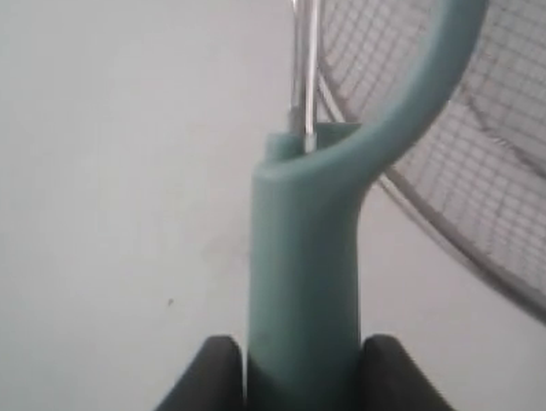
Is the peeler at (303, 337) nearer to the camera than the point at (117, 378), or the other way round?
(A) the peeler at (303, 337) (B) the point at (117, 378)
A

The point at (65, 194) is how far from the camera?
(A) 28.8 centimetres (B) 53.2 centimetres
A

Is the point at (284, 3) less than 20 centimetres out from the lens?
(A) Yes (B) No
B

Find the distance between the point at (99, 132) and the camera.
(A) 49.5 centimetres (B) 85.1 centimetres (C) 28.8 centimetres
C

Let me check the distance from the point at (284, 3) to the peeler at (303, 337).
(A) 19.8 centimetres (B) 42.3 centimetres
A

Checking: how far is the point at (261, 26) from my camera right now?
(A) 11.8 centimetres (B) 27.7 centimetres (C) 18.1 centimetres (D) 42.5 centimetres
B

